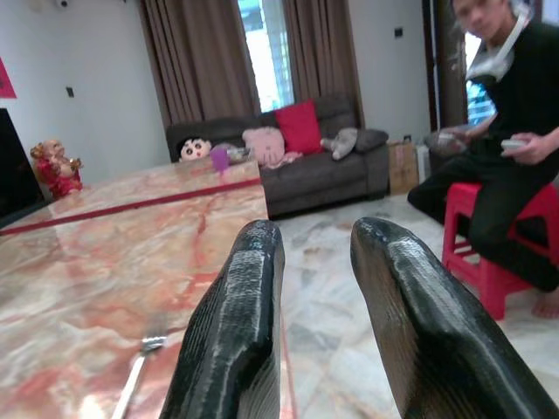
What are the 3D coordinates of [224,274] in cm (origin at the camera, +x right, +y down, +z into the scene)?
(-1.1, 1.4, 6.9)

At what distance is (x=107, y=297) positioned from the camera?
50.0 centimetres

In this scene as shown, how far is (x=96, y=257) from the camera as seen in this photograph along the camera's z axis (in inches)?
26.54

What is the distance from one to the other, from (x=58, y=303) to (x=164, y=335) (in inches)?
9.56

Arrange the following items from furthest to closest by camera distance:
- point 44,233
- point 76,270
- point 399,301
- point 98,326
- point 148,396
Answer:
point 44,233 > point 76,270 > point 98,326 > point 148,396 > point 399,301

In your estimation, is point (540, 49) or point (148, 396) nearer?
point (148, 396)

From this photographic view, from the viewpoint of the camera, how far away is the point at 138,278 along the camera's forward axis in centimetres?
54.6

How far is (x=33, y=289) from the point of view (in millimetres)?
583

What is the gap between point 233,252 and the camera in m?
0.08

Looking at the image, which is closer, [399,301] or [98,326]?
[399,301]

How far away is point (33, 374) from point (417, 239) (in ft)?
1.43

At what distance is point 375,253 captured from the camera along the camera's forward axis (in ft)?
0.26

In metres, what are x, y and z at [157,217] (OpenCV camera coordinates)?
(-0.311, 0.036, 0.878)

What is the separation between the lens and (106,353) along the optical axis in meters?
0.37

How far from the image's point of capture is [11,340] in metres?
0.43

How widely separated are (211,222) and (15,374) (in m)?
0.44

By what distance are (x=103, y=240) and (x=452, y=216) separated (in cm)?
131.7

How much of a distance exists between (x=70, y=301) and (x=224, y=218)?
0.34 metres

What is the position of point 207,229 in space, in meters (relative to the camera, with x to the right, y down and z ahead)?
(-0.152, 0.052, 0.723)

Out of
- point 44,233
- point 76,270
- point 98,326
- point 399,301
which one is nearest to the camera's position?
point 399,301

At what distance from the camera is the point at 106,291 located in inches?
20.59

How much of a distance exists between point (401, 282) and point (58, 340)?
18.73 inches

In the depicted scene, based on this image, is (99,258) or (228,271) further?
(99,258)
